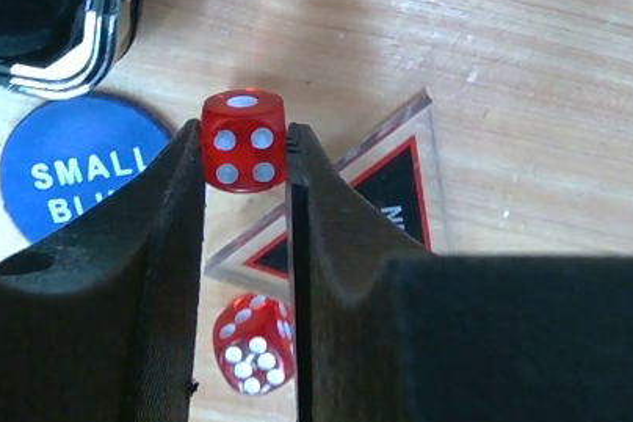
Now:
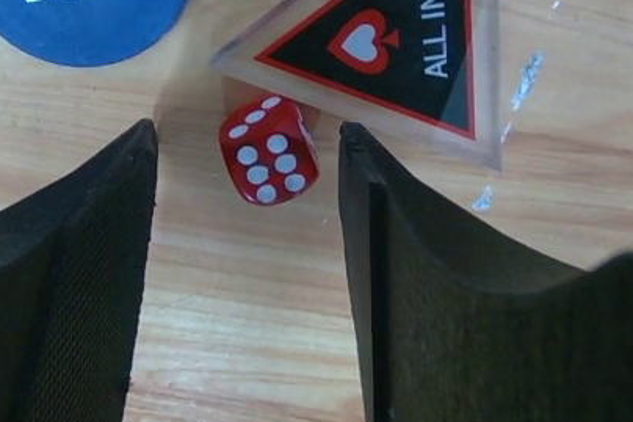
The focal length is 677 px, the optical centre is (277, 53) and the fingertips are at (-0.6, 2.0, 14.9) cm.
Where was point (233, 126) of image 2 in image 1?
[224, 324]
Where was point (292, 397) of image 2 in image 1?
out of view
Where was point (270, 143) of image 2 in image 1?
[252, 344]
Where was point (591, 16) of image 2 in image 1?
[540, 223]
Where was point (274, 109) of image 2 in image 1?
[260, 309]
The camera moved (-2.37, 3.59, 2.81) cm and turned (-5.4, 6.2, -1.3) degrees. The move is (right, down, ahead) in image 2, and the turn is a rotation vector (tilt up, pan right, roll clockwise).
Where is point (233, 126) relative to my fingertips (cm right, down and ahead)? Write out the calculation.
In image 1: (224, 324)
Lens distortion: small
Without the rotation = (224, 324) rotated by (5.4, -6.2, 1.3) degrees = (147, 254)
Disparity in y = 254 - 126 = 128 px
Pixels from centre = 254 - 53 = 201 px
Depth = (focal length * move down - pixels from centre * move ahead) / disparity = (677 * 3.59 - 201 * 2.81) / 128 = (2430.43 - 564.81) / 128 = 1865.62 / 128 = 14.6 cm
Right of the camera = (x - centre x) * depth / focal length = (233 - 277) * 14.6 / 677 = -0.9 cm
Down from the camera = (y - centre y) * depth / focal length = (126 - 53) * 14.6 / 677 = 1.6 cm
Offset = (right, down, depth) - fingertips = (-0.9, 1.6, 14.6) - (-0.6, 2.0, 14.9) = (-0.3, -0.4, -0.3) cm
Between the fingers? yes
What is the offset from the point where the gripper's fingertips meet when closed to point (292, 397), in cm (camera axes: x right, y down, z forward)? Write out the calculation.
In image 1: out of view, so can't triangulate
Depth: about 18.4 cm
Right of the camera = (x - centre x) * depth / focal length = (292 - 277) * 18.4 / 677 = 0.4 cm
Down from the camera = (y - centre y) * depth / focal length = (397 - 53) * 18.4 / 677 = 9.3 cm
Offset = (right, down, depth) - fingertips = (0.4, 9.3, 18.4) - (-0.6, 2.0, 14.9) = (1.0, 7.3, 3.5) cm
Between the fingers? no
